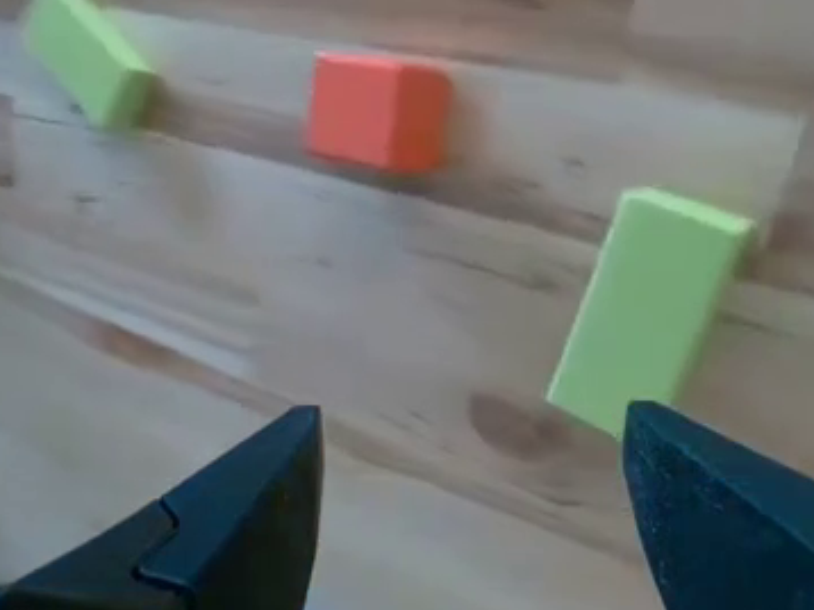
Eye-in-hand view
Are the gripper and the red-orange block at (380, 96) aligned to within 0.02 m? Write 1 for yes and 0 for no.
0
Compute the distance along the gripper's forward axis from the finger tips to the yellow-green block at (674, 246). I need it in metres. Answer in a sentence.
Along the gripper's pointing direction, the yellow-green block at (674, 246) lies ahead of the fingertips by 0.077 m.
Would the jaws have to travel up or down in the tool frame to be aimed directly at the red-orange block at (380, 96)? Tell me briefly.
Go up.
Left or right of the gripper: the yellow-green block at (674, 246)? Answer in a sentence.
To center on the yellow-green block at (674, 246), the arm must translate right.
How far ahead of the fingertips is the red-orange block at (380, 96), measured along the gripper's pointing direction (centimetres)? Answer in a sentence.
Along where the gripper points, the separation between its tips and the red-orange block at (380, 96) is 12.1 cm.
